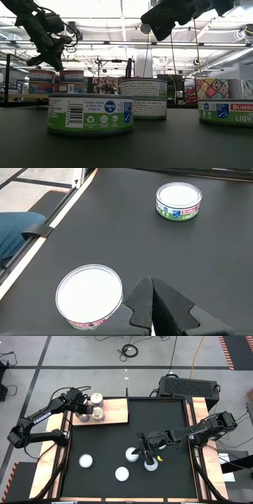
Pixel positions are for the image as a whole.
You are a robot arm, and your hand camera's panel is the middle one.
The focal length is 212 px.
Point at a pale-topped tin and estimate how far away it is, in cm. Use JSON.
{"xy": [90, 295], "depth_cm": 26.9}
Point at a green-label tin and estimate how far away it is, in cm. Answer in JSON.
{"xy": [178, 201], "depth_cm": 38.9}
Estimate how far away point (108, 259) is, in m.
0.347
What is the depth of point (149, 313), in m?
0.067
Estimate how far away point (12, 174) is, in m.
2.312
